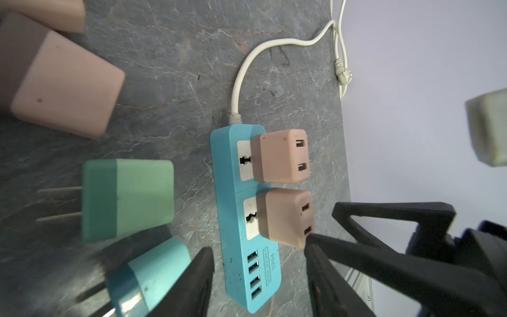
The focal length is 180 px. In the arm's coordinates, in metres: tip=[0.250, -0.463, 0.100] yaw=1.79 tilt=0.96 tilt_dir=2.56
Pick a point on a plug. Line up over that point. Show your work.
Plug: at (284, 205)
Going straight down, the gripper lands at: (185, 230)
Gap right in the picture: about 0.052 m
Gap up in the picture: about 0.019 m
Picture right, in the arm's axes = (cos(yaw), sin(yaw)) = (cos(1.79), sin(1.79)) = (-0.217, 0.976)
Picture up, in the arm's axes = (-sin(yaw), cos(yaw)) = (-0.976, -0.217)
Move = gap right * picture right + gap up * picture up = 0.052 * (-0.217, 0.976) + 0.019 * (-0.976, -0.217) = (-0.030, 0.047) m
New position = tip + move = (0.250, -0.463) + (-0.030, 0.047) = (0.220, -0.416) m
Distance to move = sqrt((-0.030)^2 + 0.047^2) = 0.056 m
Lined up already (within 0.02 m)? 0.056 >= 0.02, so no
